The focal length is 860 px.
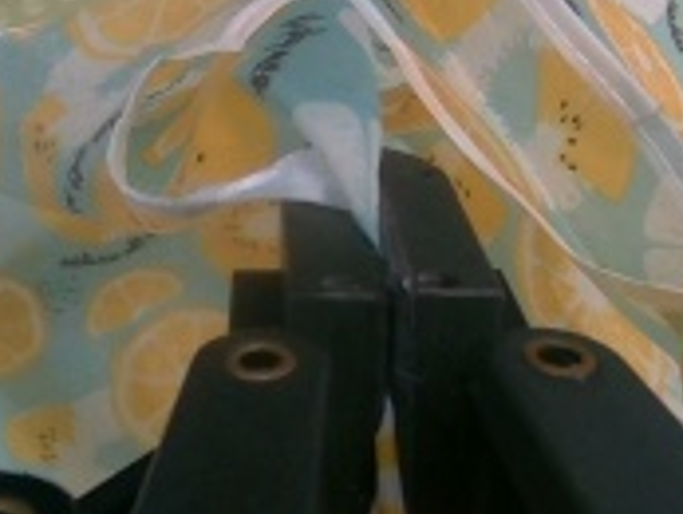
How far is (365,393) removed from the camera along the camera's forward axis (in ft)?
0.28

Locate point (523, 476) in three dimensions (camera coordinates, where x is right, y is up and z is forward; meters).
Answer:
(0.013, -0.016, 0.066)

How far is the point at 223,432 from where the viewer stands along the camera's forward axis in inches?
2.51

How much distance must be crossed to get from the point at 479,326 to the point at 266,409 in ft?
0.08

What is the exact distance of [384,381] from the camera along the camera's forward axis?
3.37 inches

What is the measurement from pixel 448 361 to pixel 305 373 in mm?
15

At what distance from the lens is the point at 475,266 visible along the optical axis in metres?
0.08

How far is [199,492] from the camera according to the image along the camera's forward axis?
58 millimetres

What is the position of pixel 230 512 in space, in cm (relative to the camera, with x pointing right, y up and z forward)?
(-0.7, -1.6, 5.6)

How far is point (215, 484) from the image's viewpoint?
59 mm

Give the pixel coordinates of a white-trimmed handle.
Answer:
(234, 164)

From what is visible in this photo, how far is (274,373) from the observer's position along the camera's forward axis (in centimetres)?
7.2

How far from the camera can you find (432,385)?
8.1 cm
